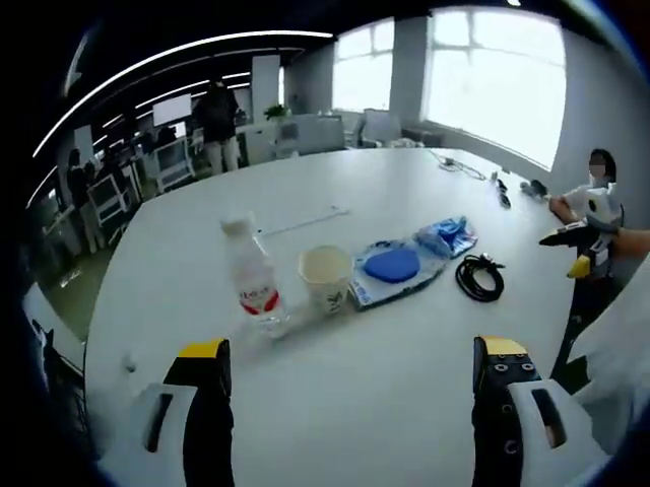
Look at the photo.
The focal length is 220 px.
measured depth of the surface at (428, 418): 7.1 inches.
the white oval table at (405, 407) range from camera: 7.7 inches.
3D distance between the blue crumpled plastic bag at (444, 236) and the red label at (251, 287): 14.9 inches.
